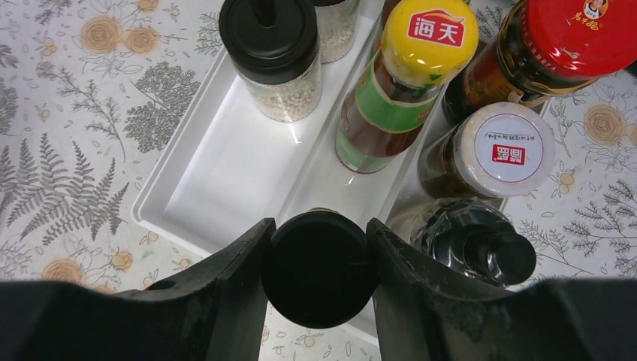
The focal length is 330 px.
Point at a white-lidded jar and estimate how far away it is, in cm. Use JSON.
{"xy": [505, 150], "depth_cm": 20.3}
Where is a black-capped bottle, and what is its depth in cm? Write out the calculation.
Location: (319, 271)
Opposite edges: (294, 216), (342, 323)
Apparent size = sqrt((342 - 294)**2 + (323 - 216)**2) = 117 px
Actual size ~ 4.1 cm
Distance = focal length * actual size / apparent size = 330 * 4.1 / 117 = 11.6 cm
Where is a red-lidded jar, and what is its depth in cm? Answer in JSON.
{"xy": [578, 34], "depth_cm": 16.9}
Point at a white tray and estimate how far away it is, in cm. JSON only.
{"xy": [225, 165], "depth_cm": 30.0}
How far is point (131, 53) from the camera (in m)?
0.315
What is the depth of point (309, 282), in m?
0.114
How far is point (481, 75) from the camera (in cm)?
23.3
